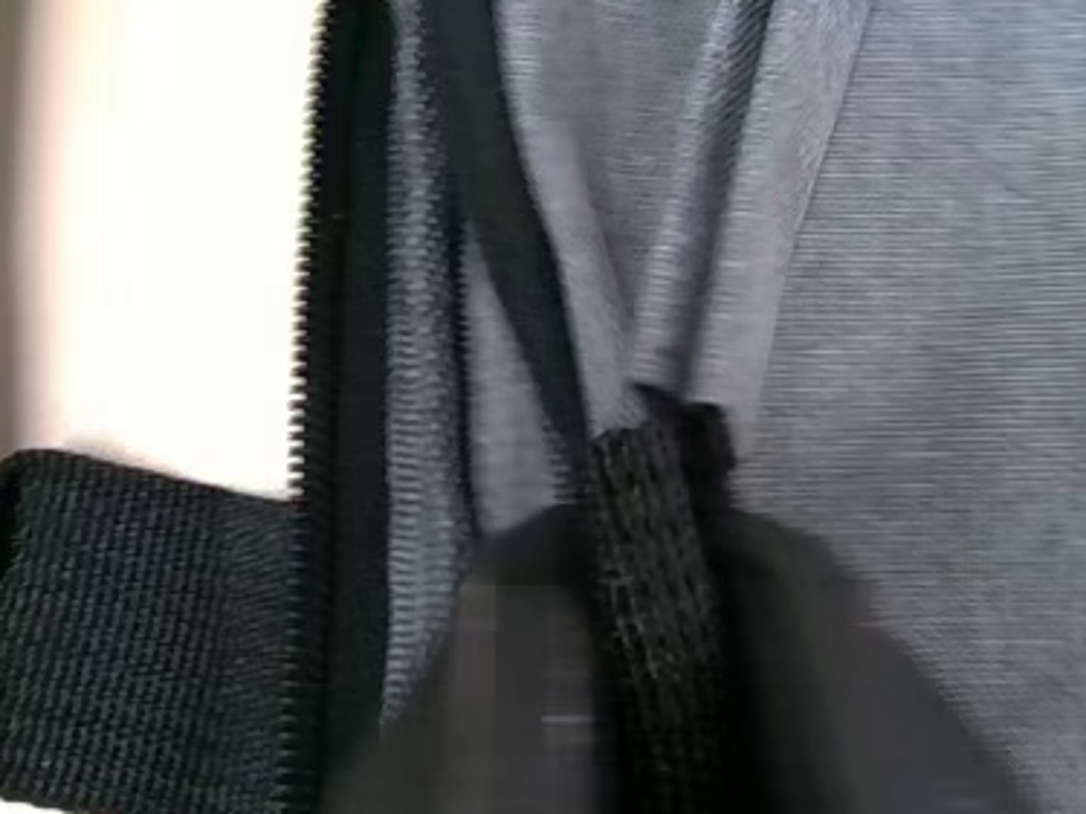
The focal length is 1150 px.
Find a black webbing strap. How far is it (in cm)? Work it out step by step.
Position in the image: (82, 627)
Edges: (25, 802), (99, 462)
Size in pixels = √((99 - 25)² + (802 - 462)²) = 348 px
Actual size ≈ 3.6 cm
Distance = focal length · actual size / size in pixels = 1150 · 3.6 / 348 = 11.9 cm
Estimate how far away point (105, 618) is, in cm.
11.7
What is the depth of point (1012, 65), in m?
0.125
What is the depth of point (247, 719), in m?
0.116
